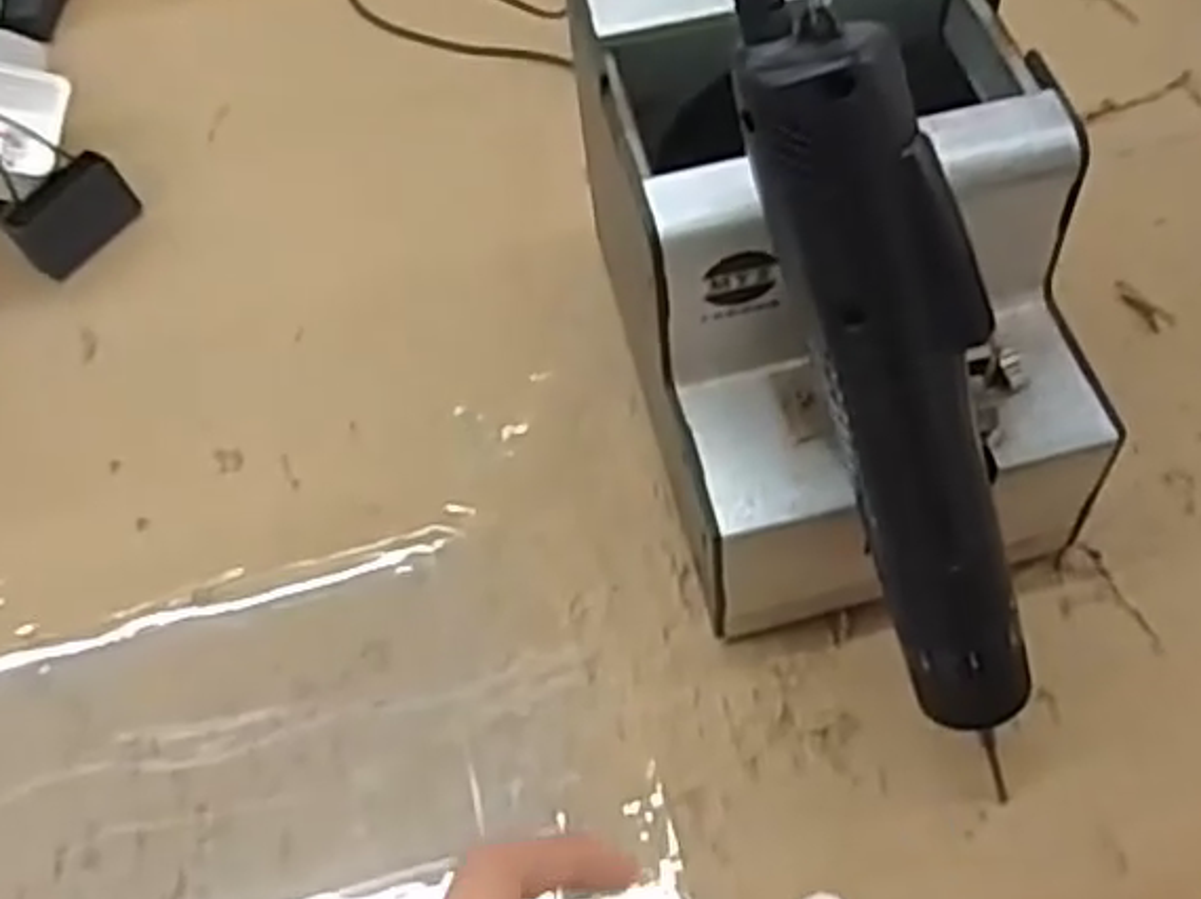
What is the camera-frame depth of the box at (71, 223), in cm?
51.1
